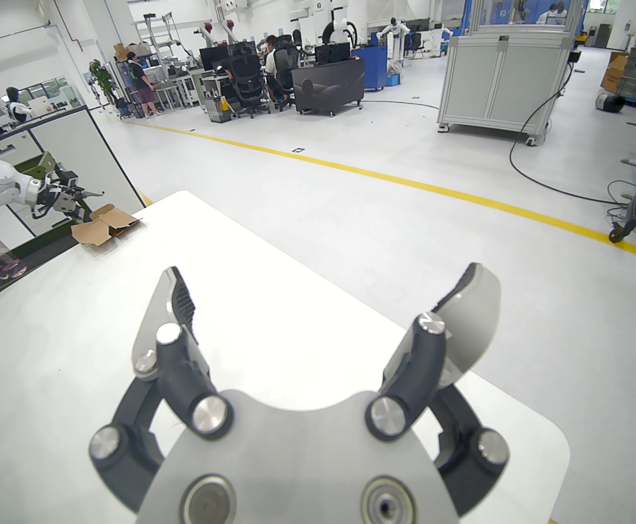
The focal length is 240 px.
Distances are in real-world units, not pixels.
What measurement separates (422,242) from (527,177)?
1195mm

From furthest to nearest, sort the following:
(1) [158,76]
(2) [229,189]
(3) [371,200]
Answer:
(1) [158,76] → (2) [229,189] → (3) [371,200]

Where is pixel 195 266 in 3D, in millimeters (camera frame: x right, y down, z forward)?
(-242, 31, 504)

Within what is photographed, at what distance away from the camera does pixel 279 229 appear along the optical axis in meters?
1.588

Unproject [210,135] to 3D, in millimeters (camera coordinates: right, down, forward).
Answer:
(-1393, -1656, 3317)

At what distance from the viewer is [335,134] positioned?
9.098ft

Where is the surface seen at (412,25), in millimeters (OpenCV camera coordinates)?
(2092, -4544, 4352)

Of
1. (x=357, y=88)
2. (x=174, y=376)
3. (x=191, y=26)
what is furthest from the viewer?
(x=191, y=26)

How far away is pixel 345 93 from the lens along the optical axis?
118.16 inches

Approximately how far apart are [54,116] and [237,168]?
1.377m

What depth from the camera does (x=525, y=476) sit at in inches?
7.86

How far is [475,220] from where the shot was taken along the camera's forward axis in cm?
140.0

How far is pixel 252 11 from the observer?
5.131m

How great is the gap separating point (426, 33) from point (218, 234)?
6268mm

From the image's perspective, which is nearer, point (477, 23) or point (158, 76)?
point (477, 23)

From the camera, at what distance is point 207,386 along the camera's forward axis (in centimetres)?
6.5

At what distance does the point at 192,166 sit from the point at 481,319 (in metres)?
3.017

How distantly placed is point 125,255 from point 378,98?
4.369 meters

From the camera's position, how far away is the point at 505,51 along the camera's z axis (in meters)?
1.628

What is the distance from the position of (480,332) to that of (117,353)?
50.7 cm

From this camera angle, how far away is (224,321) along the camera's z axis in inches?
15.57

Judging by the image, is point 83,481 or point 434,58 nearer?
point 83,481
